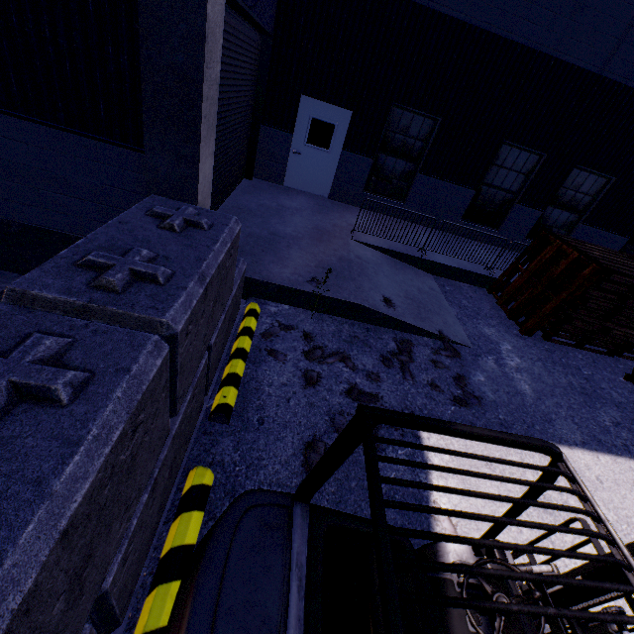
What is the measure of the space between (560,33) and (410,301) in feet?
26.5

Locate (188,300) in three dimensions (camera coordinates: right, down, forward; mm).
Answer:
(-865, -110, 2139)

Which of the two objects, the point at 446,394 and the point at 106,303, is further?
the point at 446,394

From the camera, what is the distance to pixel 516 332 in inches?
285

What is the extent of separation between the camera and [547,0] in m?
7.61

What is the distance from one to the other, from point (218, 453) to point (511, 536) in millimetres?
3232

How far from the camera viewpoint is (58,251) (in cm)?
511

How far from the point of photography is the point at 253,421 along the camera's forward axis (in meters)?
3.64

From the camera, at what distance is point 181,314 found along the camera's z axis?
6.64 feet

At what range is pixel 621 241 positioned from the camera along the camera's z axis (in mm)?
11109

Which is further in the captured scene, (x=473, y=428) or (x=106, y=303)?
(x=106, y=303)

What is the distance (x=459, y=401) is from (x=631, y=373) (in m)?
4.84

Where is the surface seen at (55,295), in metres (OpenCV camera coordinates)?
(-1.49, -0.12, 1.80)

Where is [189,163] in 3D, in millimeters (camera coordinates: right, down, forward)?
(-1664, -2001, 4145)

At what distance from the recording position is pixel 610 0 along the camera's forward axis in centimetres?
760

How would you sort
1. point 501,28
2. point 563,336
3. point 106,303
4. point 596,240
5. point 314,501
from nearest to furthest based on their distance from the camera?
point 106,303 → point 314,501 → point 563,336 → point 501,28 → point 596,240

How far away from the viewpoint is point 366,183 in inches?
404

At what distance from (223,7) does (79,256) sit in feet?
11.9

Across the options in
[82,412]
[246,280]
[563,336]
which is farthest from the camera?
[563,336]

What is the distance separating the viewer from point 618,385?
655cm

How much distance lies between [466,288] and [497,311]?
3.30 feet

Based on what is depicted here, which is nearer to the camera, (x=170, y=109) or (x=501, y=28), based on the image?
(x=170, y=109)

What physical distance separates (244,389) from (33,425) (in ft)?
9.10
